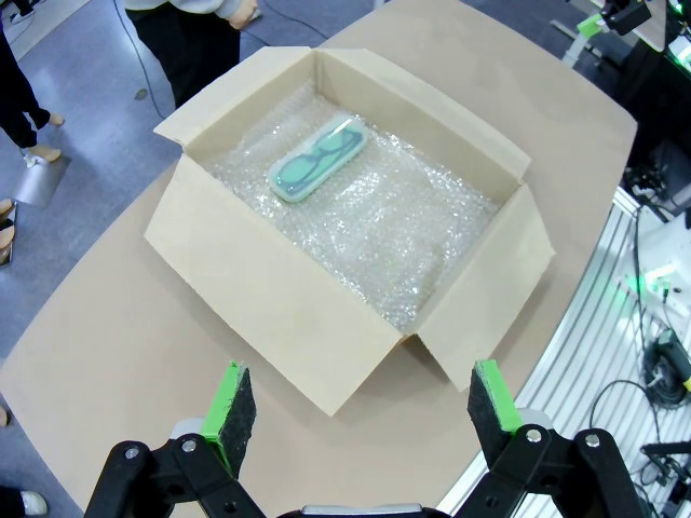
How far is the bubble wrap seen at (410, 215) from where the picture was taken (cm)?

53.2 cm

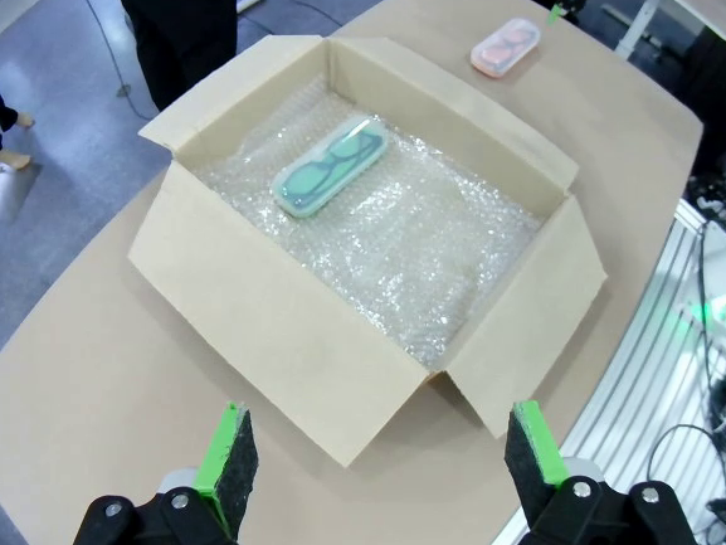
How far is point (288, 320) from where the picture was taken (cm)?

41.8 cm

